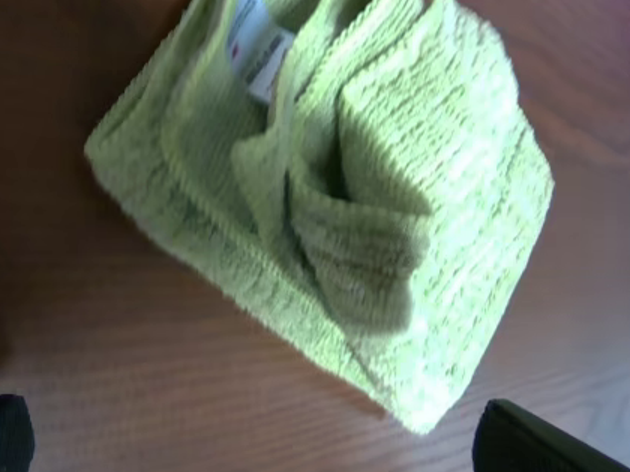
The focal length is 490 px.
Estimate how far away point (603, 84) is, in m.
0.333
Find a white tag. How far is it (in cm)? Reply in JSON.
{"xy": [260, 39], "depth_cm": 13.3}
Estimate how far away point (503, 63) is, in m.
0.139
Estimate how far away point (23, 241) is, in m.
0.110
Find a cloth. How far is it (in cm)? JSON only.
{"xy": [399, 191], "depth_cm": 10.8}
